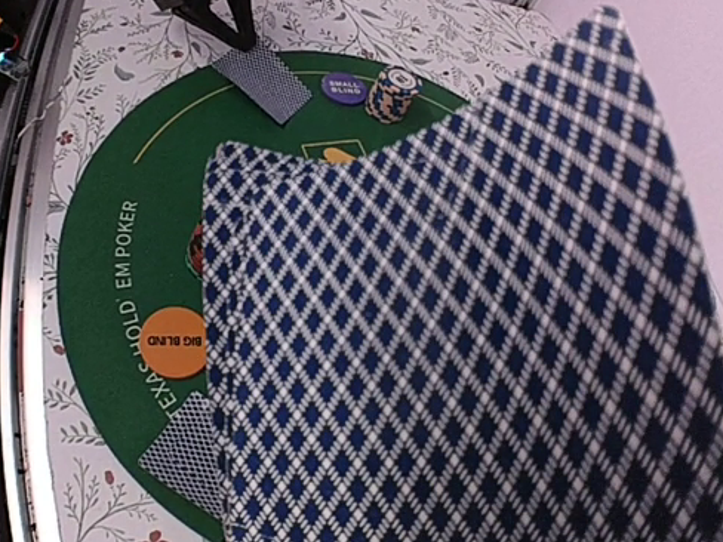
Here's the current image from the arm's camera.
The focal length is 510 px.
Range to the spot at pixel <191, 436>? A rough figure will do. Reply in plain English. The range from the camera to the spot at pixel <191, 436> is 0.28 m.
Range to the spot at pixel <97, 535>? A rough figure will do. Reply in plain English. The range from the camera to the spot at pixel <97, 535> is 0.24 m.
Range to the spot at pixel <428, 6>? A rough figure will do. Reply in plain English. The range from the camera to the spot at pixel <428, 6> is 0.63 m.
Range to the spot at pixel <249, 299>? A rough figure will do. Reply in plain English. The range from the camera to the spot at pixel <249, 299> is 0.07 m.
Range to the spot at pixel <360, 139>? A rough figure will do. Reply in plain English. The range from the camera to the spot at pixel <360, 139> is 0.45 m.
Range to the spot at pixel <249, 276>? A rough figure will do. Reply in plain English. The range from the camera to the spot at pixel <249, 276> is 0.07 m.
